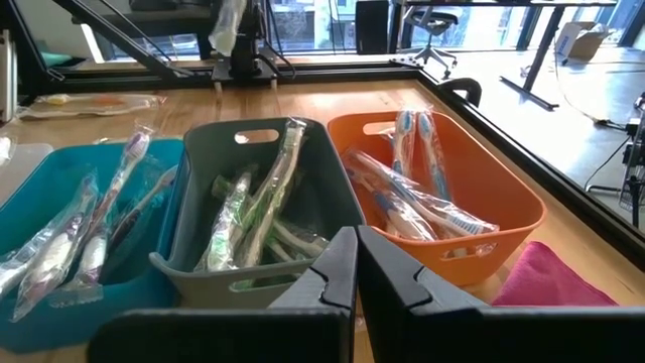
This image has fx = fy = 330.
Point [331, 165] appears at a camera distance of 12.4 inches.
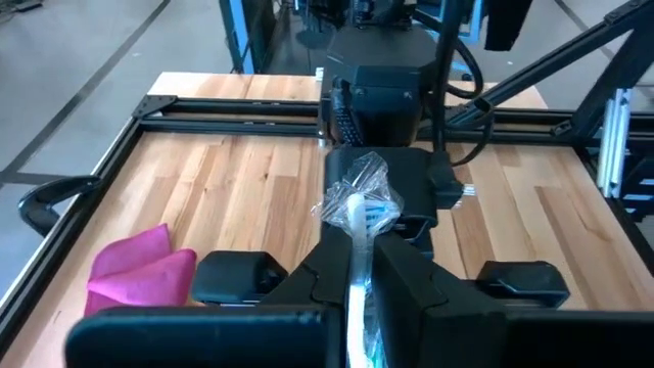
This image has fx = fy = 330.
Point [382, 249] appears at a camera distance of 3.3 inches.
